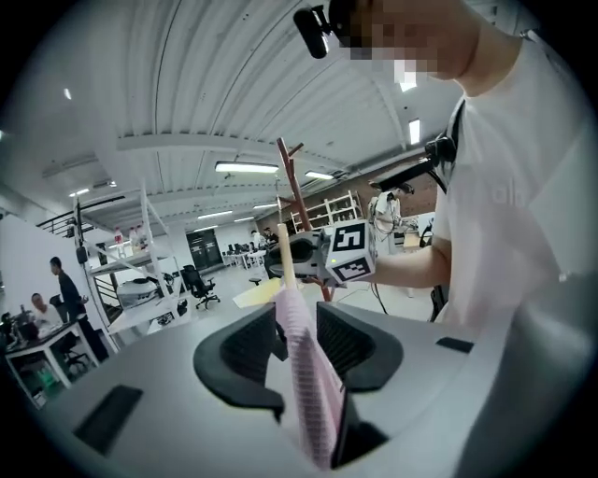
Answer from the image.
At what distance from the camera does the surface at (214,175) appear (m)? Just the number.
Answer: 2.812
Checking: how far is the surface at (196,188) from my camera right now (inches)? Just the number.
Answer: 120.6
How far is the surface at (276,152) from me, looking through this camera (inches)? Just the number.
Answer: 105.2
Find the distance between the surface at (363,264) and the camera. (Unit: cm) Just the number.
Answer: 21.1
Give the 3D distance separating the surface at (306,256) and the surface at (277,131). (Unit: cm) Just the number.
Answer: 274.4
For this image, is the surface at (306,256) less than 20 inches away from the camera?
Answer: yep
